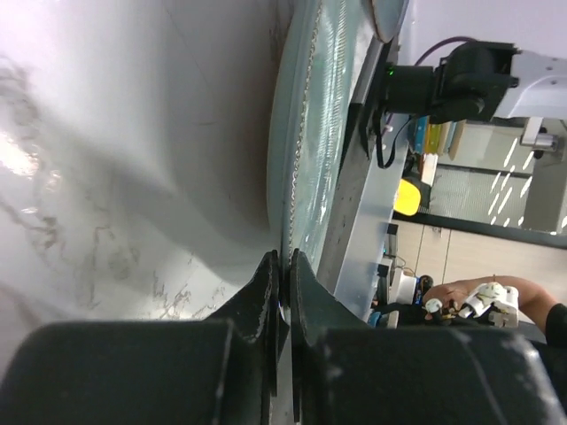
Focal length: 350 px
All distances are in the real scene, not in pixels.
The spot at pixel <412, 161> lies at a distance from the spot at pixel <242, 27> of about 411.1 cm.
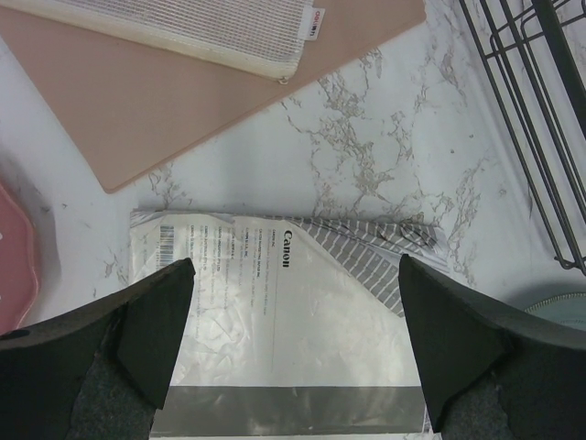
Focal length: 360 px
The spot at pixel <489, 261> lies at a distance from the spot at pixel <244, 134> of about 24.2 cm.
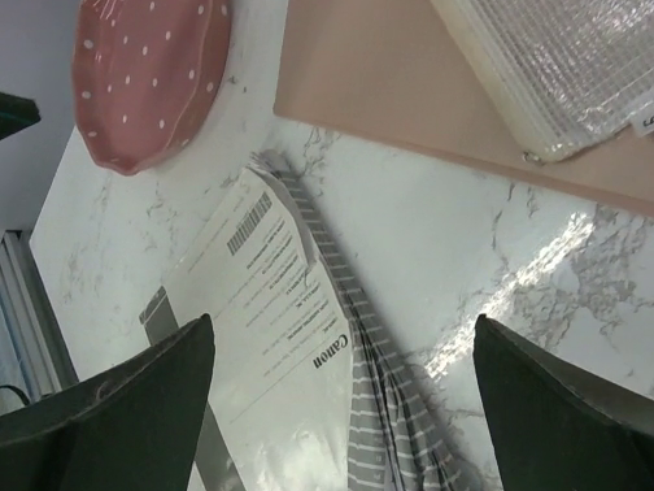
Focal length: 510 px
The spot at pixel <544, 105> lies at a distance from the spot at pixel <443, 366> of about 12.2 cm.
